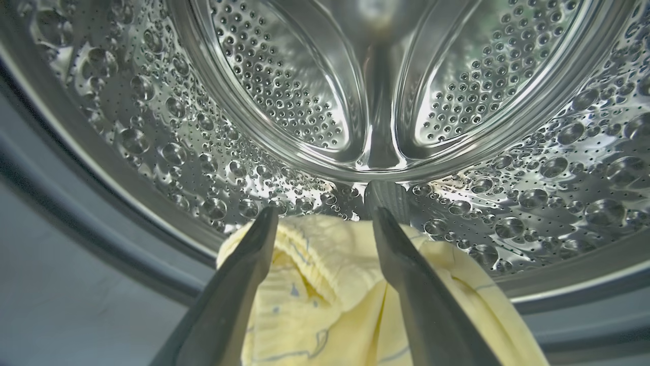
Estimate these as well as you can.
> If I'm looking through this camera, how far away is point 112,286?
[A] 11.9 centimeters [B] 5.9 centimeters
A
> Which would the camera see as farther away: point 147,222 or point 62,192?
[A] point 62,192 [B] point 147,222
B
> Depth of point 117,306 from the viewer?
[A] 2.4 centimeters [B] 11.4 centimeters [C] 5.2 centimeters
B
